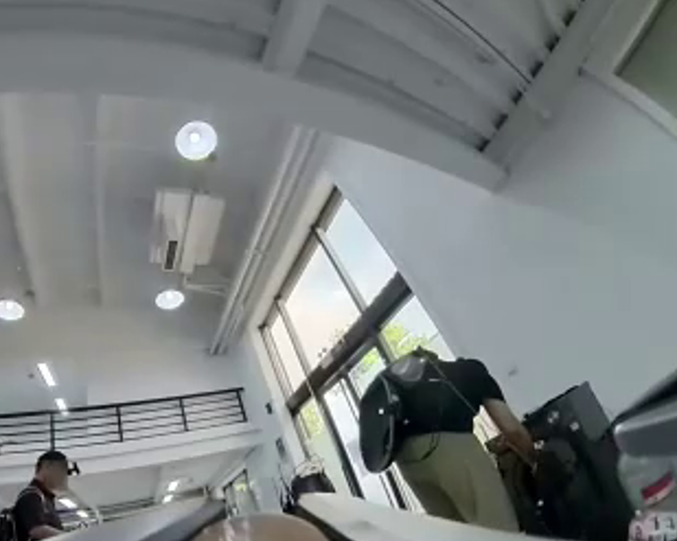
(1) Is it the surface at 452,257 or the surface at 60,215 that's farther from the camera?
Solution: the surface at 60,215
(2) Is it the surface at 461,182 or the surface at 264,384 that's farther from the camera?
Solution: the surface at 264,384
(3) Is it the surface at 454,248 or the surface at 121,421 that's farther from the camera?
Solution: the surface at 121,421
